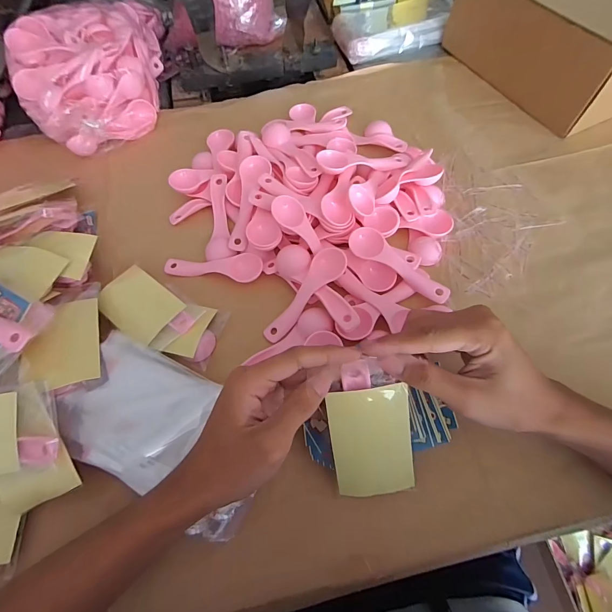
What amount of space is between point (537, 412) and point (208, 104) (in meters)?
0.546

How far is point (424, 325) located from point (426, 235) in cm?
17.8

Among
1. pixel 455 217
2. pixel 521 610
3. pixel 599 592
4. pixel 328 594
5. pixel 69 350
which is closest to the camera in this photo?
pixel 328 594

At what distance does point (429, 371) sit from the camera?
0.714 feet

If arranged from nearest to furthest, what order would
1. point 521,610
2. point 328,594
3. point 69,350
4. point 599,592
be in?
point 328,594 < point 69,350 < point 521,610 < point 599,592

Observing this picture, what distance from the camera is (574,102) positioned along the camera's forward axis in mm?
391

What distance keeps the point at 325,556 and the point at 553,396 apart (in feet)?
0.674

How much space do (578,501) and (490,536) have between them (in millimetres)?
72

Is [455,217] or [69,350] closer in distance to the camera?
[69,350]

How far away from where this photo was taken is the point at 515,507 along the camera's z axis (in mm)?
257

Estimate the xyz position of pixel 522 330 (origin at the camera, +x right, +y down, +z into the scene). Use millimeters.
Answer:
(210, 23, 318)

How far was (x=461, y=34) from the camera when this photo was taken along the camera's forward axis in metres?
0.476

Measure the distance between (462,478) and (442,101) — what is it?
46.6 cm

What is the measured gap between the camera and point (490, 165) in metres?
0.398

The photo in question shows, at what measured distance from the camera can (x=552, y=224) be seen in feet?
1.177

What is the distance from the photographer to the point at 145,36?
1.608ft

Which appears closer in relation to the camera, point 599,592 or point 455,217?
point 455,217

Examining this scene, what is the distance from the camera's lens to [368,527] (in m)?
0.261

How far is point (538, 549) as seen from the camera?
0.549 m

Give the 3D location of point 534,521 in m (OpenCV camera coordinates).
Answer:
(0.175, 0.166, 0.253)

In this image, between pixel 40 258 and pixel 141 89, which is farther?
pixel 141 89

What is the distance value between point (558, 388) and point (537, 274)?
0.153 metres

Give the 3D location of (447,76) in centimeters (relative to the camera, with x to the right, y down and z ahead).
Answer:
(20.7, -33.6, 48.1)
